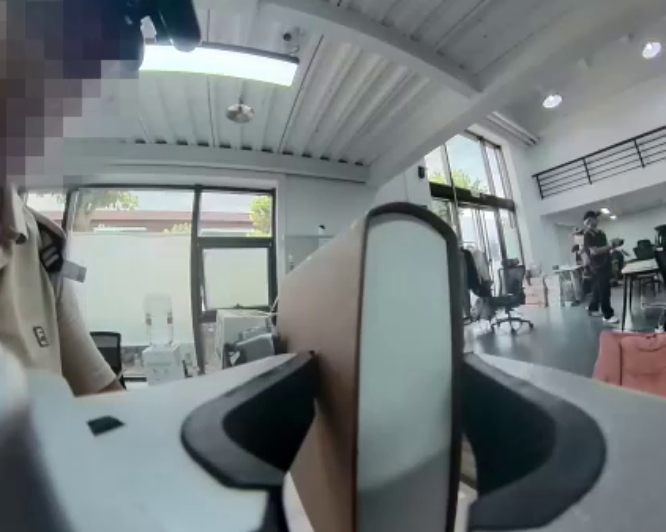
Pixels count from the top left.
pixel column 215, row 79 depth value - 1.536 m.
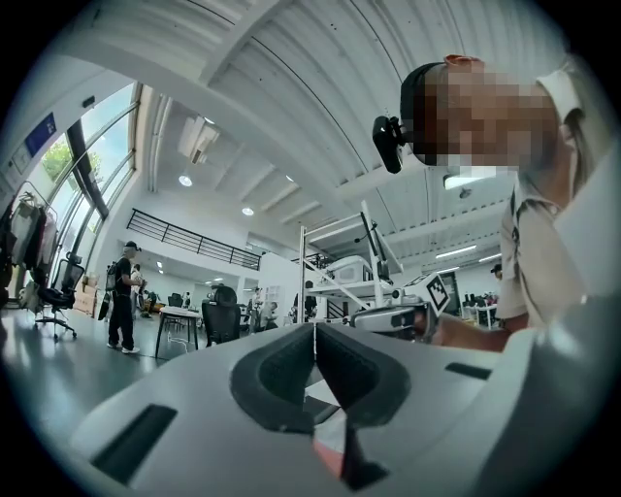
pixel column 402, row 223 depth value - 2.901 m.
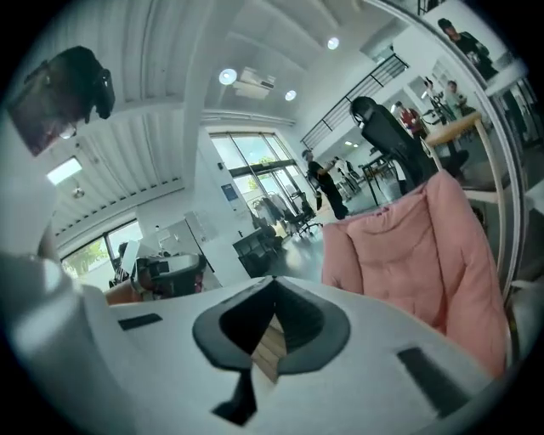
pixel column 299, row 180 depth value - 5.439 m.
